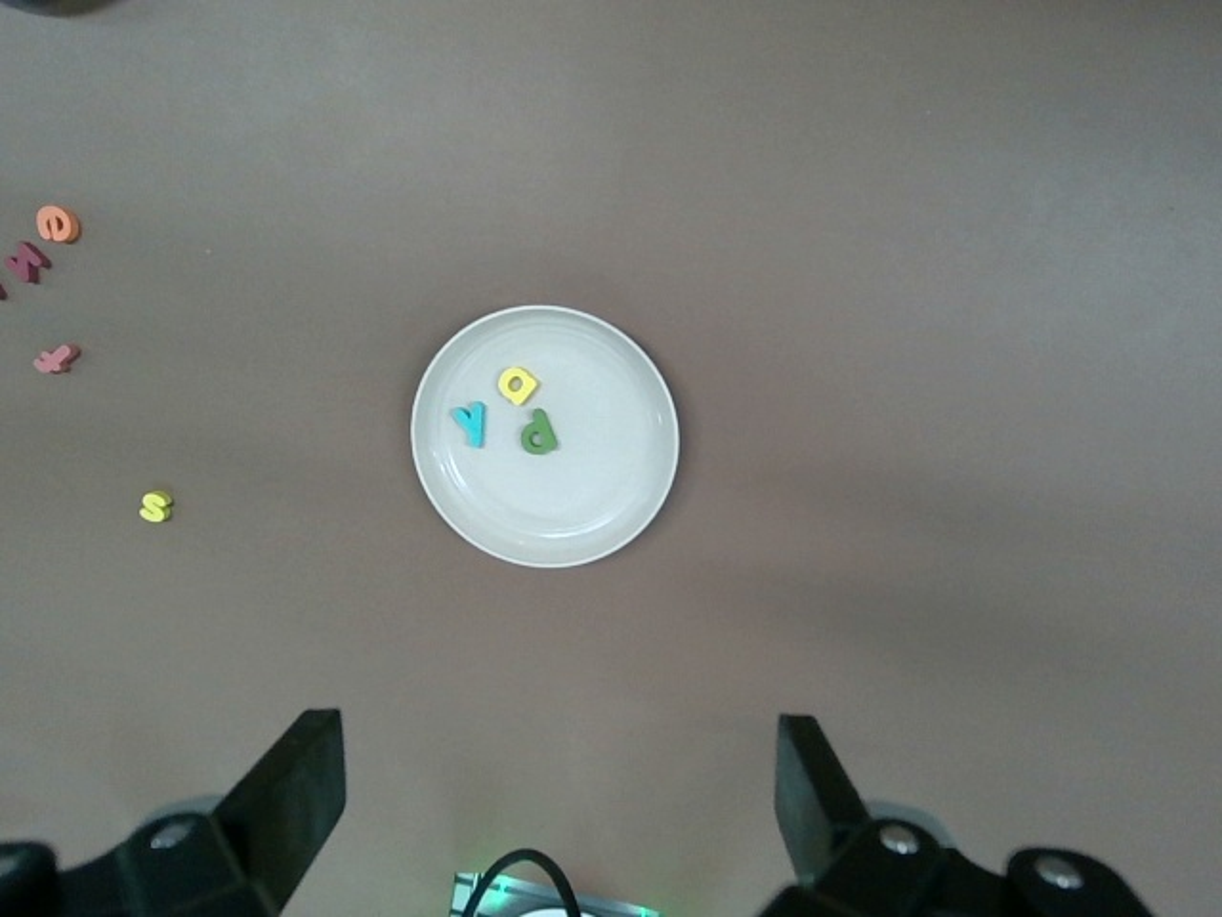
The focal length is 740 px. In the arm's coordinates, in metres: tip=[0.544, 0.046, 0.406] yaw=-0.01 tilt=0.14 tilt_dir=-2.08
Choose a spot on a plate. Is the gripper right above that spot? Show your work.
Plate: pixel (566, 478)
Going straight down, the gripper lands at: (631, 414)
Offset right in the image ≈ -0.050 m
Offset up in the image ≈ -0.051 m
Image right, in the arm's axes = (cos(yaw), sin(yaw)) = (cos(-0.01), sin(-0.01)) = (1.000, -0.010)
Image up, in the arm's axes = (-sin(yaw), cos(yaw)) = (0.010, 1.000)
Move = offset right × image right + offset up × image up = -0.050 × (1.000, -0.010) + (-0.051) × (0.010, 1.000) = (-0.051, -0.050) m
Target = tip + move = (0.544, 0.046) + (-0.051, -0.050) = (0.493, -0.004) m
Length of the move = √((-0.051)² + (-0.050)²) = 0.071 m
Lined up (within 0.02 m)? 0.071 ≥ 0.02, so no
